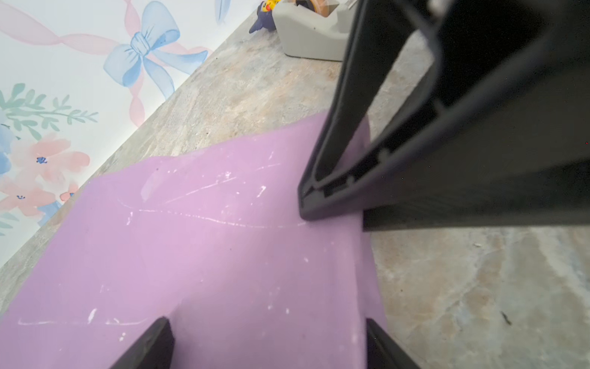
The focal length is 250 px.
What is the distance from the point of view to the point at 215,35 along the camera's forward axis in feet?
1.568

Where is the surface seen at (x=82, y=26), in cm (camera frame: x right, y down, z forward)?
(-32.3, -22.5, 35.0)

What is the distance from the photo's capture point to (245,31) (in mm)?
434

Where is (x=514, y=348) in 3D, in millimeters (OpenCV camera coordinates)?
(91, 64, 116)

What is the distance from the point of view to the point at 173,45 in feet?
1.438

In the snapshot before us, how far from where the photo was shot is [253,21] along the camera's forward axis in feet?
1.461

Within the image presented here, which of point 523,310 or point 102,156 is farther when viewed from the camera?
point 102,156

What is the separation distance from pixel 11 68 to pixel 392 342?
1.743ft

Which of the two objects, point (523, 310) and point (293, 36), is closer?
point (523, 310)

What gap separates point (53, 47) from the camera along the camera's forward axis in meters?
0.337

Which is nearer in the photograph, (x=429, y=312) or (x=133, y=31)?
(x=429, y=312)

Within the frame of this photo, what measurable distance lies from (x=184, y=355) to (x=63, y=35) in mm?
475

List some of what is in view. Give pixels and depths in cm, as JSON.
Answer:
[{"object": "grey tape dispenser", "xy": [306, 33], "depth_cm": 27.7}]

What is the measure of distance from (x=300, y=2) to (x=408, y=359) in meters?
0.307

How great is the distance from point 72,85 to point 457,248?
52.4cm

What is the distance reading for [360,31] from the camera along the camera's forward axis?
0.235ft

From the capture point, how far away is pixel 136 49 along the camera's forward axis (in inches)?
15.91

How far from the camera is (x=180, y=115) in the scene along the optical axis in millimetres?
372
